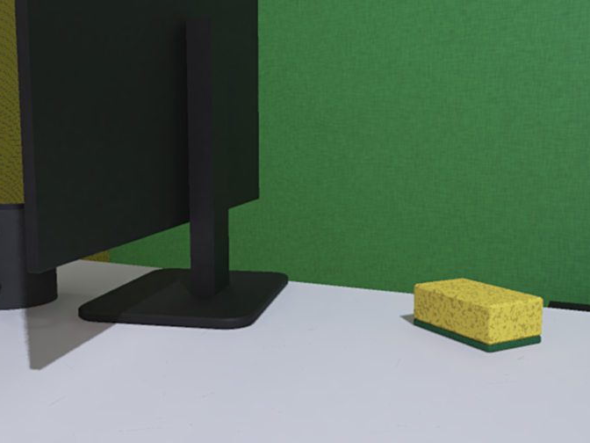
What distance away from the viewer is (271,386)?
0.41 metres

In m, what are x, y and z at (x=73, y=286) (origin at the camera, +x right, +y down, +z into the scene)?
(-0.256, 0.075, 0.712)

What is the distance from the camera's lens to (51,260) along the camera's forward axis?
0.37 m

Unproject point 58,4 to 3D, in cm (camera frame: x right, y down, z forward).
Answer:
(-14.5, -13.2, 37.6)

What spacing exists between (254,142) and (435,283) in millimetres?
415

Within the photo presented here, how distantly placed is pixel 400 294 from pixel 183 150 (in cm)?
27.8

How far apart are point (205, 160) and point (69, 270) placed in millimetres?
311

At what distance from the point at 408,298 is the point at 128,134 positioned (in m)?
0.34

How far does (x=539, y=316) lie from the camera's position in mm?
509

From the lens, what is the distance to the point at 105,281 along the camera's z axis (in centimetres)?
73.7

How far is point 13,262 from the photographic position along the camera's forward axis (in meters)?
0.60

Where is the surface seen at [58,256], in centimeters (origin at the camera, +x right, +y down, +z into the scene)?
(-14.7, 2.2, 38.2)

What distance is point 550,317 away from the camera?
1.942 feet

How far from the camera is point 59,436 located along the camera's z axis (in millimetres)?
335

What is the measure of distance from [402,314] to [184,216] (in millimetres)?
229

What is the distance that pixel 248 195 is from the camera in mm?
864

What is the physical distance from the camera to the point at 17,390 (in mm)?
398

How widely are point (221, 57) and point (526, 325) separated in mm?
378
